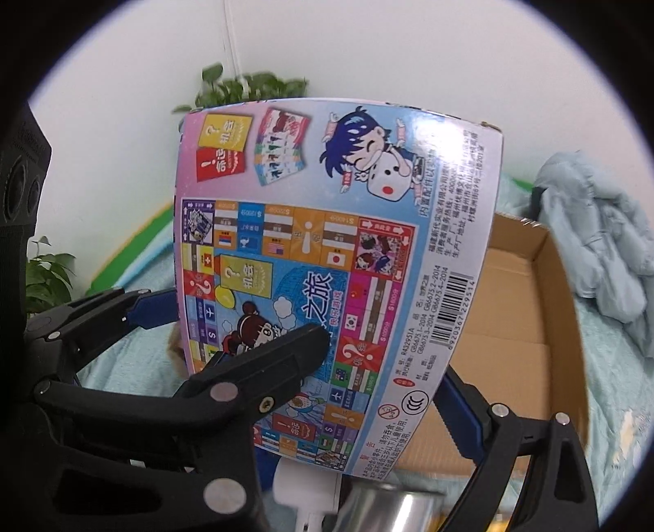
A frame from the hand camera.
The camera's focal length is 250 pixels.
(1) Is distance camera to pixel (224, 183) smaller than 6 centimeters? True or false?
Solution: false
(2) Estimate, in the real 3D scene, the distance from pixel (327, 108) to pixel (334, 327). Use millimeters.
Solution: 83 millimeters
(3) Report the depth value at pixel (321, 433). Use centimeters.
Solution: 11.5 centimeters
